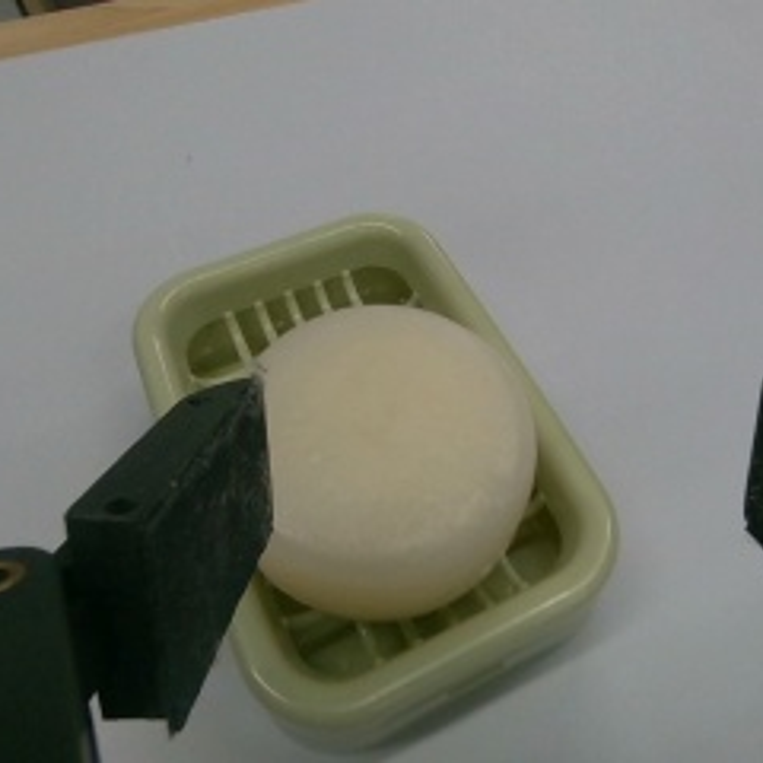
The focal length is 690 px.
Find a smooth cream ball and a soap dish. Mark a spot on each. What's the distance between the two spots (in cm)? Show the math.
Smooth cream ball: pixel (367, 542), depth ≈ 14.4 cm
Soap dish: pixel (376, 678), depth ≈ 13.0 cm
Difference across the image ≈ 2.3 cm
Depth difference = 14.4 - 13.0 = 1.4 cm
Straight-line distance = √(difference across the image² + depth difference²) = √(2.3² + 1.4²) = 2.7 cm
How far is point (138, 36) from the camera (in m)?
0.29
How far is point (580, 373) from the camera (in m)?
0.21
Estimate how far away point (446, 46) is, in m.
0.30
